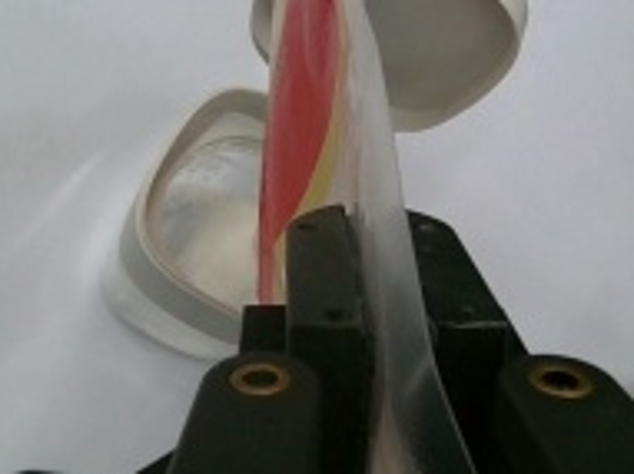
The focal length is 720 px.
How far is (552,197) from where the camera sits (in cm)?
39.9

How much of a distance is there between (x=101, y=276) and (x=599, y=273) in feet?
0.864

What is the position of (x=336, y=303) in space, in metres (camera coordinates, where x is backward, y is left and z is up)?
(-0.089, -0.002, -0.008)

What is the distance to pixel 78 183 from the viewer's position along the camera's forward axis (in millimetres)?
312

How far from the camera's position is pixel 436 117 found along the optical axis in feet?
0.775

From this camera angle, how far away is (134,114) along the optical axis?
329mm

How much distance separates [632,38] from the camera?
1.461 feet

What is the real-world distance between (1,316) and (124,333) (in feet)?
0.163

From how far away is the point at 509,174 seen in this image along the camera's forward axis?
0.392 m

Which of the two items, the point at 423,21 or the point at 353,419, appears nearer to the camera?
the point at 353,419

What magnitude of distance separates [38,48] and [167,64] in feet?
0.190

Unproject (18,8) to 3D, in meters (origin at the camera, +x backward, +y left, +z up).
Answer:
(-0.321, 0.134, 0.103)

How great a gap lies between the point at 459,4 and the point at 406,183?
0.180 m

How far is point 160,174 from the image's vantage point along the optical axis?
0.750 ft

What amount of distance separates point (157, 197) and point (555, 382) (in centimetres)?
16.9

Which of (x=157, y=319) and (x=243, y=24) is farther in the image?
(x=243, y=24)

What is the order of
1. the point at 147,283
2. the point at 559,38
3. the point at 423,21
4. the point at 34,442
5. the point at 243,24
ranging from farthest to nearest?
the point at 559,38, the point at 243,24, the point at 34,442, the point at 147,283, the point at 423,21

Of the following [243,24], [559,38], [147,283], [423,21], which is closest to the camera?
[423,21]

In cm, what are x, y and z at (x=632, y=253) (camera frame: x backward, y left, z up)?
(-40.9, -17.7, -1.0)

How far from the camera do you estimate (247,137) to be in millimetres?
252

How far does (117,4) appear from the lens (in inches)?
13.33

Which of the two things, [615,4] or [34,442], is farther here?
[615,4]

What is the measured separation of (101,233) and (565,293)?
0.241m
